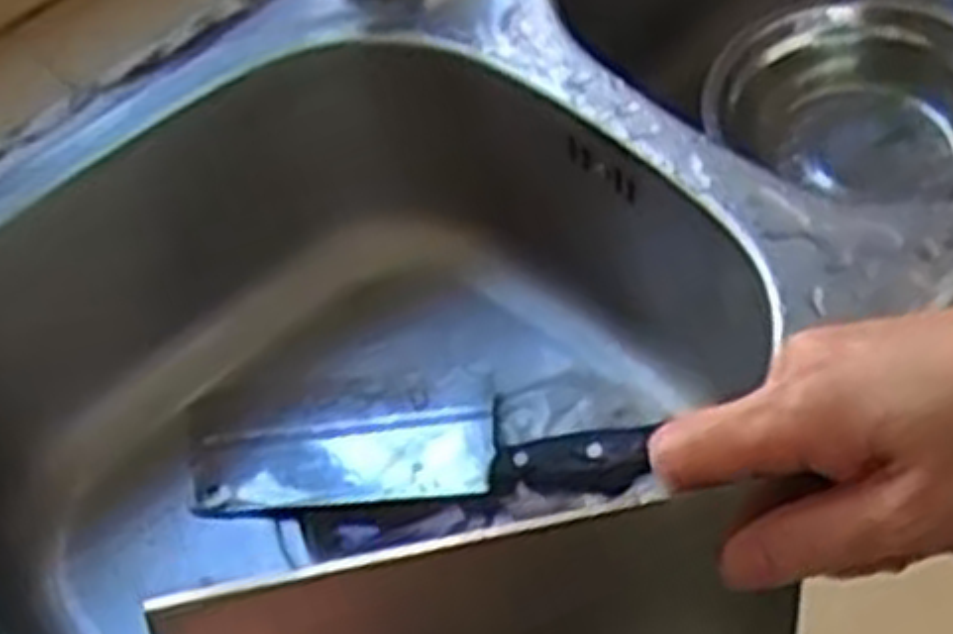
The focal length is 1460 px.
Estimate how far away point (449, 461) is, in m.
0.76
